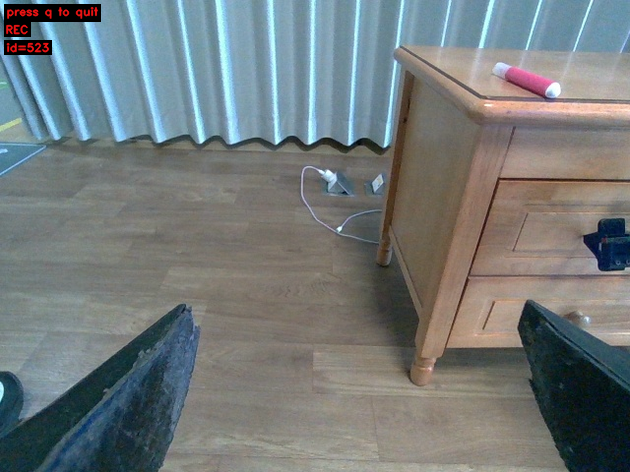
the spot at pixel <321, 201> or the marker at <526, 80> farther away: spot at pixel <321, 201>
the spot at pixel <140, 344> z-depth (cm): 8.1
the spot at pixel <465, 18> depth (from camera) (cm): 133.0
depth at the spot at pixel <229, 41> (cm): 141.3
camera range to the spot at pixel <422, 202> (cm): 64.7
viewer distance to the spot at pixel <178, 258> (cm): 101.5
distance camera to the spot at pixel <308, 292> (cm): 92.0
